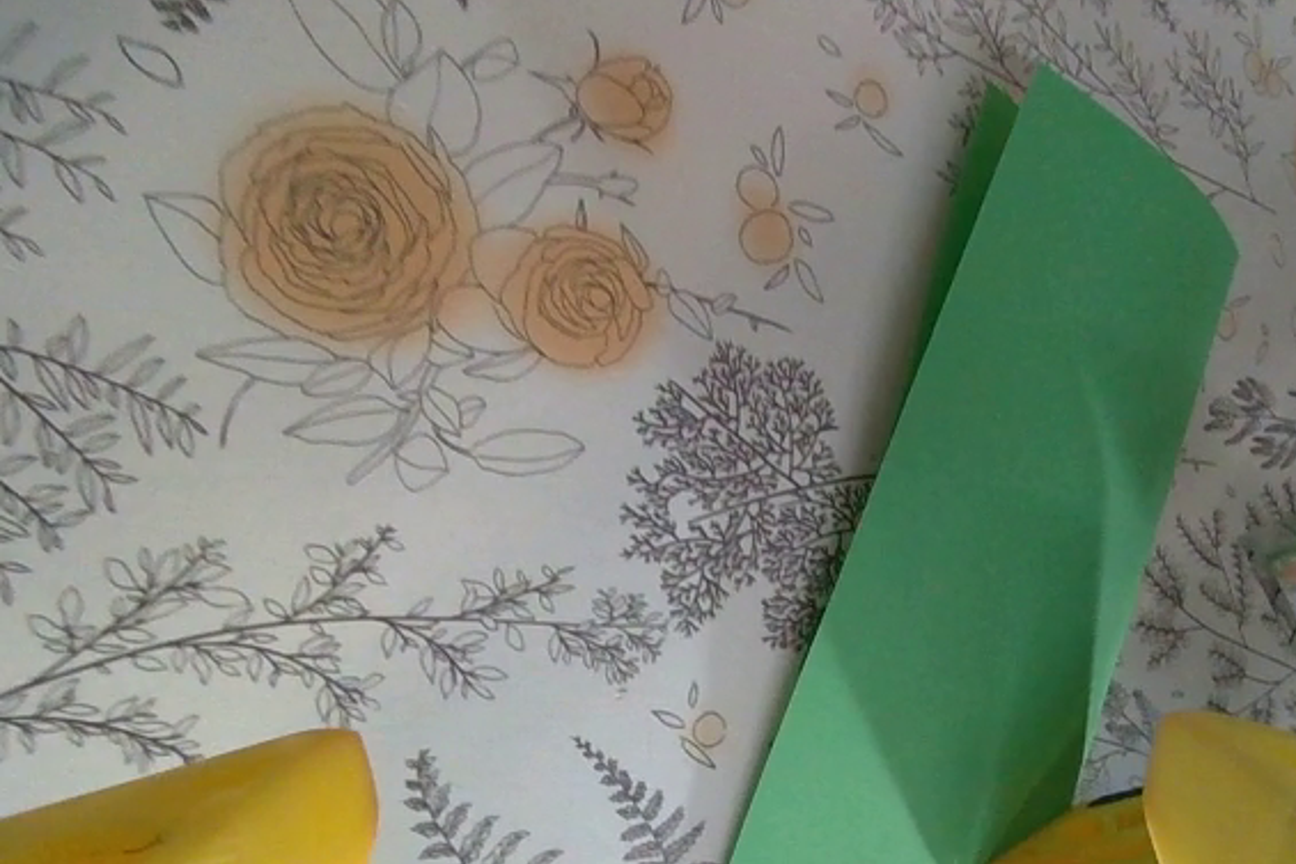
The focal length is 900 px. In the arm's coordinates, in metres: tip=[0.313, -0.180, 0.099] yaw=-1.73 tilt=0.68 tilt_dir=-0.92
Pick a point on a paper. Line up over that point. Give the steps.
Paper: pixel (1033, 505)
Spot straight below the gripper: (540, 634)
Error right in the image ≈ 0.118 m
Error up in the image ≈ 0.020 m
Image right, in the arm's axes = (cos(yaw), sin(yaw)) = (cos(-1.73), sin(-1.73)) = (-0.159, -0.987)
Image up, in the arm's axes = (-sin(yaw), cos(yaw)) = (0.987, -0.159)
Move = error right * image right + error up * image up = 0.118 * (-0.159, -0.987) + 0.020 * (0.987, -0.159) = (0.001, -0.120) m
New position = tip + move = (0.313, -0.180) + (0.001, -0.120) = (0.314, -0.300) m
Length of the move = sqrt(0.001^2 + (-0.120)^2) = 0.120 m
Lined up before the move (within 0.02 m)? 0.120 >= 0.02, so no
